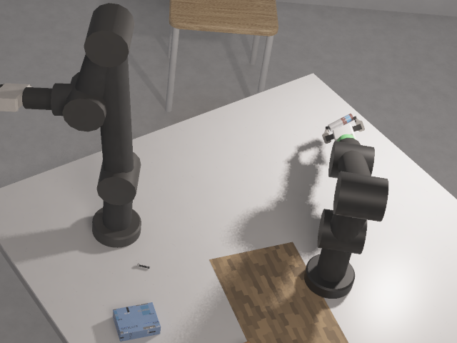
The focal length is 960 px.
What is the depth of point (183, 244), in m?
2.318
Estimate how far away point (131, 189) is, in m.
2.160
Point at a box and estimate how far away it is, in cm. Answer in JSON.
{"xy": [136, 321], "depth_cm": 210.1}
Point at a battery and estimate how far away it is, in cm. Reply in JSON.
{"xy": [340, 122], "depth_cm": 255.2}
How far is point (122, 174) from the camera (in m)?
2.147
